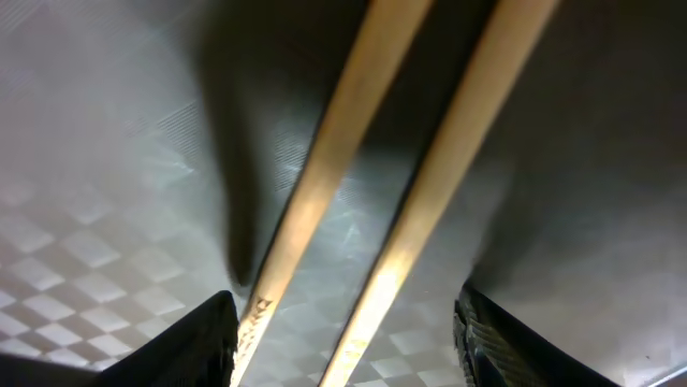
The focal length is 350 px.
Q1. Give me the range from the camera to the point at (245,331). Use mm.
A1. 107 mm

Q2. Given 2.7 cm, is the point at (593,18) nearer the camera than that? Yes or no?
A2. no

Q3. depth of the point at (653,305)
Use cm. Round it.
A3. 9 cm

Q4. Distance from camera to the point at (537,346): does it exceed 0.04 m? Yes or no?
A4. yes

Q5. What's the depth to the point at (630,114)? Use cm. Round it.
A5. 6 cm

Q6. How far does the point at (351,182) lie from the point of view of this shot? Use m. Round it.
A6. 0.08 m

